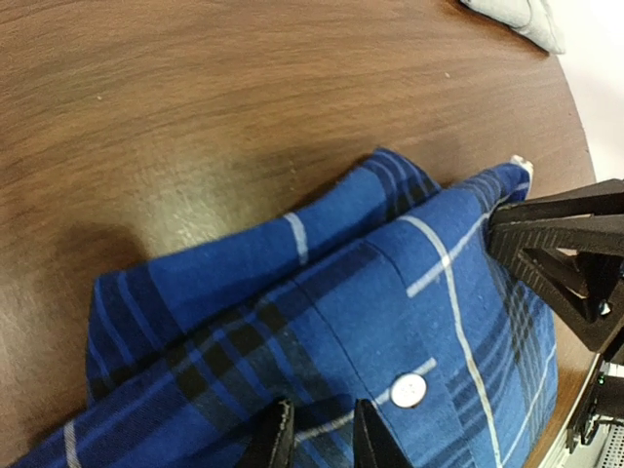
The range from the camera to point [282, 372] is 85 mm.
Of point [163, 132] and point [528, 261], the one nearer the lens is point [163, 132].
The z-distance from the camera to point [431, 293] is 109 mm.
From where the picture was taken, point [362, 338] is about 95 mm away.
